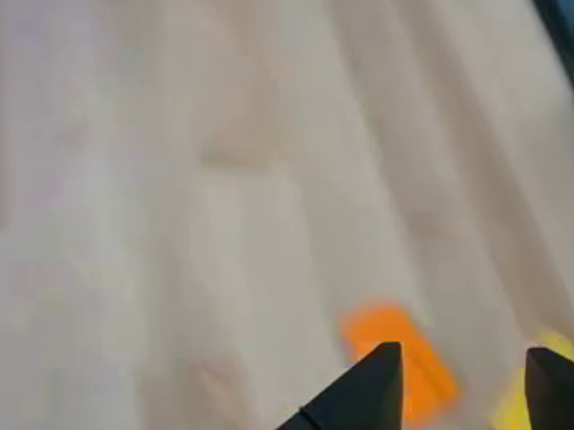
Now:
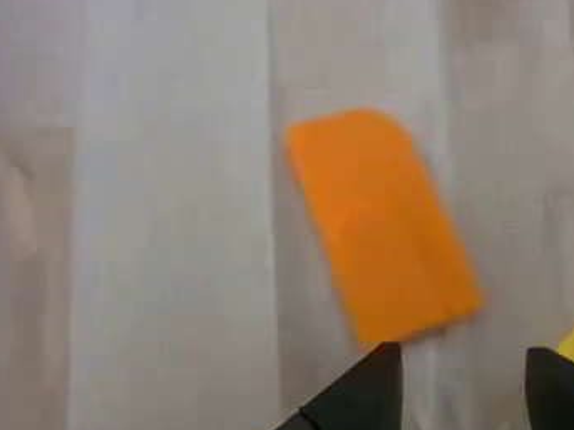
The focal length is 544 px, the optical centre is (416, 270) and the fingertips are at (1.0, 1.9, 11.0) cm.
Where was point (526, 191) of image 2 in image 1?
[471, 323]
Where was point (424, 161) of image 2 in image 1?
[414, 324]
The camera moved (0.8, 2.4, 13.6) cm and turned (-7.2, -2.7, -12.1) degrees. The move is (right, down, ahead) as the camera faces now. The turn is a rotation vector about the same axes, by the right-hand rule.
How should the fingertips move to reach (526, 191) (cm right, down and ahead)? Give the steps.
Match in image 1: (471, 323)
Lens distortion: small
Without the rotation = (471, 323) rotated by (7.2, 2.7, 12.1) degrees = (491, 268)
Shift in y = 268 − 191 = 77 px
Pixels from centre = 268 − 270 = -2 px
Depth = (focal length × move down − pixels from centre × move ahead) ÷ shift = (544 × 2.4 − (-2) × 13.6) ÷ 77 = (1305.6 − (-27.2)) ÷ 77 = 1332.8 ÷ 77 = 17.3 cm
Right of the camera = (x − centre x) × depth ÷ focal length = (526 − 416) × 17.3 ÷ 544 = 3.5 cm
Down from the camera = (y − centre y) × depth ÷ focal length = (191 − 270) × 17.3 ÷ 544 = -2.5 cm
From the fingertips = (right, down, depth) − fingertips = (3.5, -2.5, 17.3) − (1.0, 1.9, 11.0) = (2.5, -4.4, 6.3) cm
If I closed now, would that point be between the fingertips? no
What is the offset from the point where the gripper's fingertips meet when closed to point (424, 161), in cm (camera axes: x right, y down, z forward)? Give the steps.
Match in image 1: (414, 324)
Lens distortion: small
Without the rotation = (414, 324) rotated by (7.2, 2.7, 12.1) degrees = (435, 257)
Shift in y = 257 − 161 = 96 px
Pixels from centre = 257 − 270 = -13 px
Depth = (focal length × move down − pixels from centre × move ahead) ÷ shift = (544 × 2.4 − (-13) × 13.6) ÷ 96 = (1305.6 − (-176.8)) ÷ 96 = 1482.4 ÷ 96 = 15.4 cm
Right of the camera = (x − centre x) × depth ÷ focal length = (424 − 416) × 15.4 ÷ 544 = 0.2 cm
Down from the camera = (y − centre y) × depth ÷ focal length = (161 − 270) × 15.4 ÷ 544 = -3.1 cm
From the fingertips = (right, down, depth) − fingertips = (0.2, -3.1, 15.4) − (1.0, 1.9, 11.0) = (-0.8, -5.0, 4.4) cm
If I closed now, would that point be between the fingertips? no
